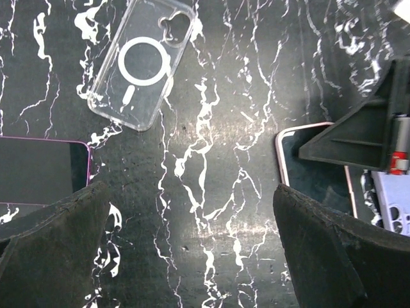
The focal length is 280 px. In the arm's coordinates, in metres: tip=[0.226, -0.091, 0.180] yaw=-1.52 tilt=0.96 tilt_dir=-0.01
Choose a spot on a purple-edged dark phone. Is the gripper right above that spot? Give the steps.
Purple-edged dark phone: pixel (14, 168)
Going straight down, the gripper lands at: (179, 184)
Gap right in the image ~ -0.179 m
Gap up in the image ~ 0.016 m
Image right, in the arm's axes = (cos(yaw), sin(yaw)) = (cos(-1.52), sin(-1.52)) = (0.051, -0.999)
Image up, in the arm's axes = (-sin(yaw), cos(yaw)) = (0.999, 0.051)
Move = gap right * image right + gap up * image up = -0.179 * (0.051, -0.999) + 0.016 * (0.999, 0.051) = (0.007, 0.180) m
Goal = tip + move = (0.226, -0.091) + (0.007, 0.180) = (0.233, 0.089) m
Distance to move = sqrt(0.007**2 + 0.180**2) = 0.180 m
Lined up (within 0.02 m)? 0.180 >= 0.02, so no
